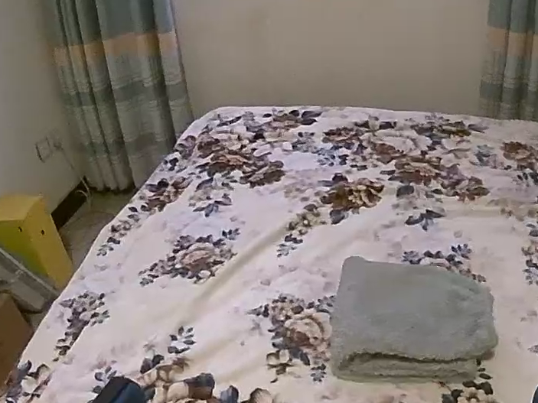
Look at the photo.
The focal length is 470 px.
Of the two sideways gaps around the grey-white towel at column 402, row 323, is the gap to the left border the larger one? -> Yes.
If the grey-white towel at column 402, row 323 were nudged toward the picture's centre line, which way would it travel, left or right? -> Left.
